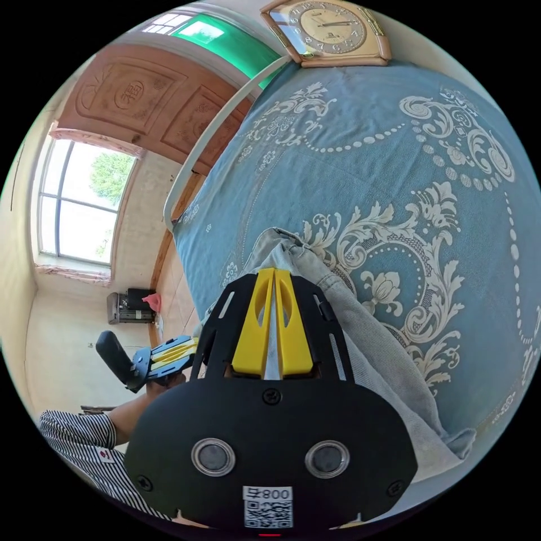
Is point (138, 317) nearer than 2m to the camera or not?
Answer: no
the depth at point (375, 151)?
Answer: about 0.18m
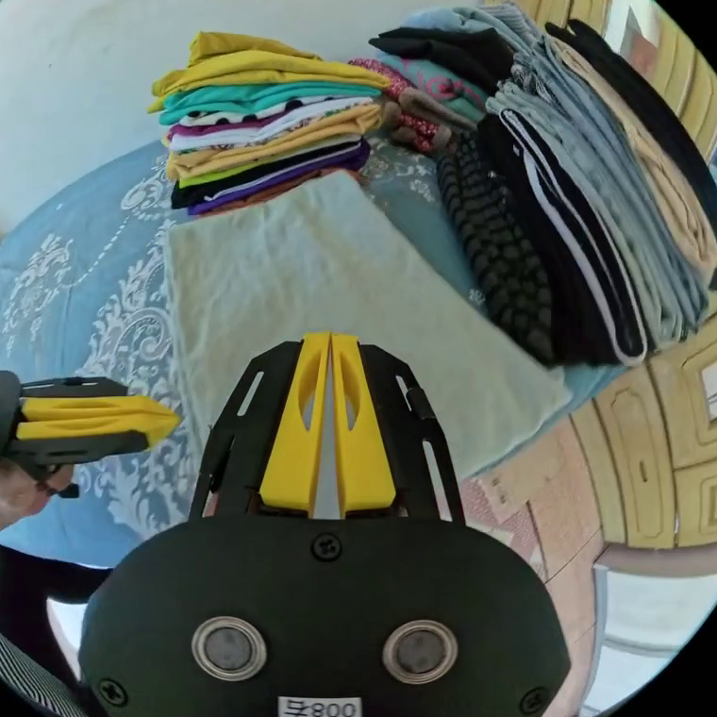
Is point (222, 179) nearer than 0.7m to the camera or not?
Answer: yes
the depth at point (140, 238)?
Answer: about 0.40m
